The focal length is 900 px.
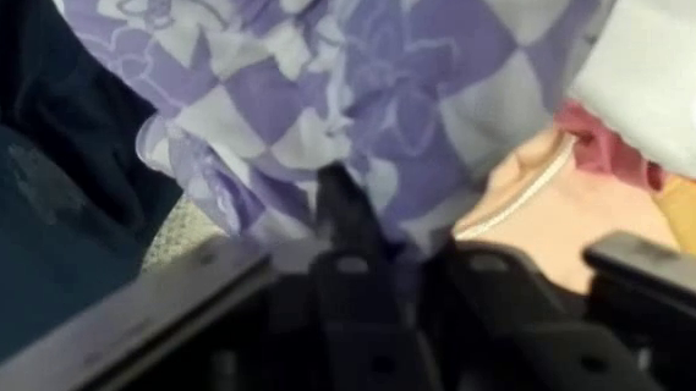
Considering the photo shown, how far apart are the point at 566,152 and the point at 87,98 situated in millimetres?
179

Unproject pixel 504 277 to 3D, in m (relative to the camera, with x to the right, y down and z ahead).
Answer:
(0.021, 0.011, 0.130)

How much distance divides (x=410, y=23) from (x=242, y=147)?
0.138 feet

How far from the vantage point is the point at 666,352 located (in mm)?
121

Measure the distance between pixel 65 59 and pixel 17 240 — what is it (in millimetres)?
64

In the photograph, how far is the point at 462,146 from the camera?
0.440 feet

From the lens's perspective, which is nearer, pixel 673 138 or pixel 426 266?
pixel 426 266

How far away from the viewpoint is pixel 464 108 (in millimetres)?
133

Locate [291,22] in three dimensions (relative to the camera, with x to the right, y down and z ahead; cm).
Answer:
(-1.0, -3.0, 15.3)

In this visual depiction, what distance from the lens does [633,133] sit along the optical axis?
0.213 m

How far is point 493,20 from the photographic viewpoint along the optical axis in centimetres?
13.0

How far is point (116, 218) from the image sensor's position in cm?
28.9

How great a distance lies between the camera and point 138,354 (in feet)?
0.335

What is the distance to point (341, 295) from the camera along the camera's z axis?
11.6 centimetres

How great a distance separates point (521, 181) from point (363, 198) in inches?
8.64

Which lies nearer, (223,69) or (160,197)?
(223,69)

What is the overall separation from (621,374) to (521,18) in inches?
2.07

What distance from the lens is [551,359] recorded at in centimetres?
10.3

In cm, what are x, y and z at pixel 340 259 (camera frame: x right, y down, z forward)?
(-0.1, 0.9, 12.9)

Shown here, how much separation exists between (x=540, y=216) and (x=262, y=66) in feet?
0.760

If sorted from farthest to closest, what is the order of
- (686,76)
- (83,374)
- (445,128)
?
1. (686,76)
2. (445,128)
3. (83,374)

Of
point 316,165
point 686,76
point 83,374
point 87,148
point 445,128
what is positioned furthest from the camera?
point 87,148
